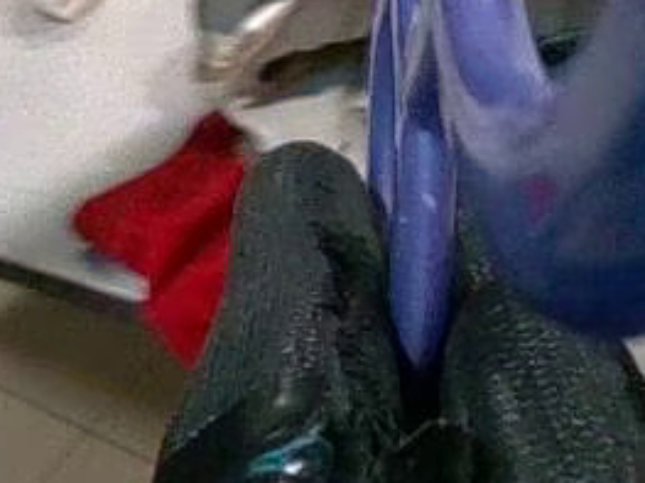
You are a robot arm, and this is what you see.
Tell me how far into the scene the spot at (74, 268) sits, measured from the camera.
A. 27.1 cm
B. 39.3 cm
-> B. 39.3 cm
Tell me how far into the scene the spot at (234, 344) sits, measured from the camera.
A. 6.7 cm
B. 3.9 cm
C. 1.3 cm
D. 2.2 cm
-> A. 6.7 cm
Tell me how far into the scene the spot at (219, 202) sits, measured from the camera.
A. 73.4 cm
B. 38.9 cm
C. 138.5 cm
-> B. 38.9 cm
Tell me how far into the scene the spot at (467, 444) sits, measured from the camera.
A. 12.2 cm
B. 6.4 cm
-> B. 6.4 cm
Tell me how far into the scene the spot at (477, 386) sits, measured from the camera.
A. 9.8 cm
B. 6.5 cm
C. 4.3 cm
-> B. 6.5 cm
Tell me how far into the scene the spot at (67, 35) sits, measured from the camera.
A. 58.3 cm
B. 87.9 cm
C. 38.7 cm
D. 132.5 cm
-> A. 58.3 cm
